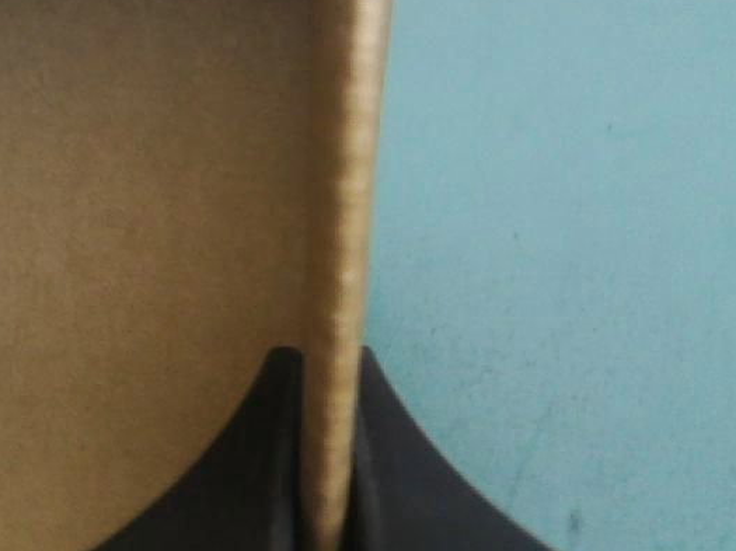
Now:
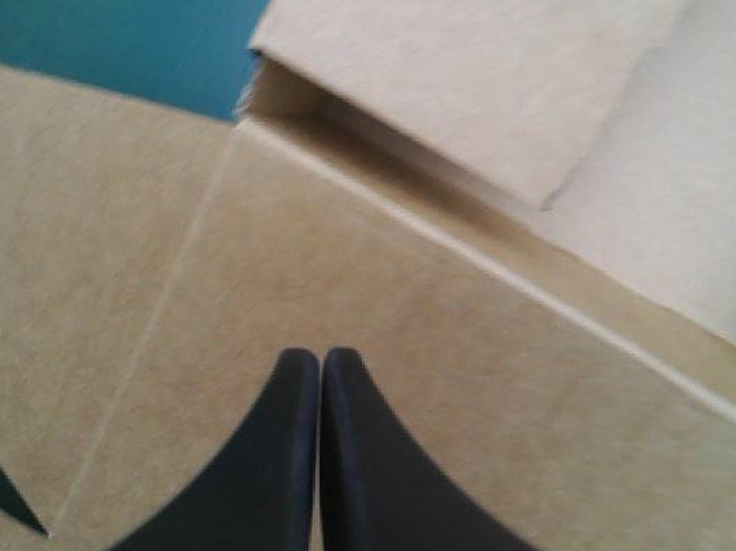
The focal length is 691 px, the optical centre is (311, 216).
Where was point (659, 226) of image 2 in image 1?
out of view
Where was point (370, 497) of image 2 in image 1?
on the gripper
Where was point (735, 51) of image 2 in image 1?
out of view
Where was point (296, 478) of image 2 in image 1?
on the gripper
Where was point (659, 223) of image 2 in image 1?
out of view
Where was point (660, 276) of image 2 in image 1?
out of view
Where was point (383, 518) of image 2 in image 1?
on the gripper
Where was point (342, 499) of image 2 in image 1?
on the gripper
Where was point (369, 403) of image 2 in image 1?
on the gripper
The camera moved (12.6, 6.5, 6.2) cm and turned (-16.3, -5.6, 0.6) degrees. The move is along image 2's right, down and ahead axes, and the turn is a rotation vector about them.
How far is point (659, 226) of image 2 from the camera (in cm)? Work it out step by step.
In image 1: out of view, so can't triangulate
Depth by eye ≈ 26.9 cm
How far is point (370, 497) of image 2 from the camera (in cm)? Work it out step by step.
In image 1: it moves with the camera, so can't triangulate
Depth by eye ≈ 7.5 cm
